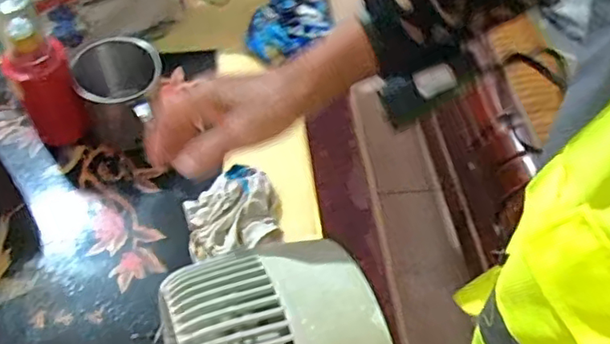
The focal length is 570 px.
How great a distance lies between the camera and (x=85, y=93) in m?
0.758

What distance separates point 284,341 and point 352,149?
45.2 cm

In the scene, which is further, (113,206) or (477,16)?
(113,206)

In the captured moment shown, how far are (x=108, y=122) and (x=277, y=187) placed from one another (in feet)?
1.078

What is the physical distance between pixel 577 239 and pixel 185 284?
29.2cm

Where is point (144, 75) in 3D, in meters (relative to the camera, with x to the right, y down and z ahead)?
(-0.246, -0.146, 0.849)

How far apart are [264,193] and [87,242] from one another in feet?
0.832

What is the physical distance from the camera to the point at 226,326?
45.5cm

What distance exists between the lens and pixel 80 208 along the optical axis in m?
0.773

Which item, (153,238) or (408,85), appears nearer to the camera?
(408,85)

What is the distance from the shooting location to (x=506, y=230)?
1.059 m

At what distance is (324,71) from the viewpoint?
41.6 cm

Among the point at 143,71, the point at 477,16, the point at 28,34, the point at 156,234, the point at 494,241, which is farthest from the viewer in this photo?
the point at 494,241

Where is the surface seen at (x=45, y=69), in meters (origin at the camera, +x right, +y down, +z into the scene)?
(-0.339, -0.135, 0.713)

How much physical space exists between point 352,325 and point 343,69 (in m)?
0.182

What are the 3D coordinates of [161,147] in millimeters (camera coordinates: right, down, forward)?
(-116, -20, 447)

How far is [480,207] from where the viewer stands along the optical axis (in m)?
1.119

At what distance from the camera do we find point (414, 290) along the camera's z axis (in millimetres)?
1304

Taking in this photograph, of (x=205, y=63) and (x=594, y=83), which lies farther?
(x=205, y=63)

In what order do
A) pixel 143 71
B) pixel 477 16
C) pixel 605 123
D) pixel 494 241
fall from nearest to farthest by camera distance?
pixel 605 123 < pixel 477 16 < pixel 143 71 < pixel 494 241

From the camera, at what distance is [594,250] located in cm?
28.2

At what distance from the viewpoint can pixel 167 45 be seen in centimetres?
99.1

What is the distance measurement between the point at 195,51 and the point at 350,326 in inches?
28.04
